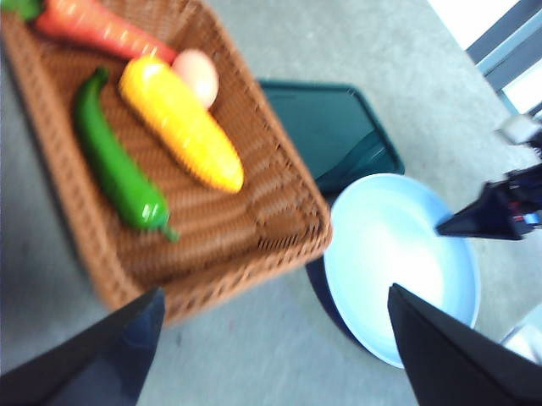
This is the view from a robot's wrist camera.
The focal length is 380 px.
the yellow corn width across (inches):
1.9
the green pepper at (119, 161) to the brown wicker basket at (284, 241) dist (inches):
5.9
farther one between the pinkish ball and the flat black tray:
flat black tray
